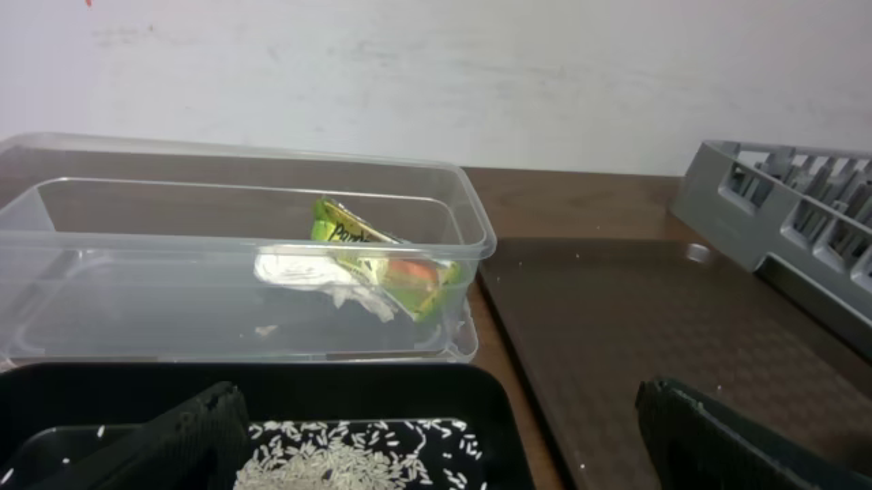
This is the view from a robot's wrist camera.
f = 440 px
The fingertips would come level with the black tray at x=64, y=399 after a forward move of 10 centimetres.
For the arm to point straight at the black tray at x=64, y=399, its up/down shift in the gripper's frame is 10 centimetres down.
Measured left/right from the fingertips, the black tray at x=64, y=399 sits 20 centimetres to the left.
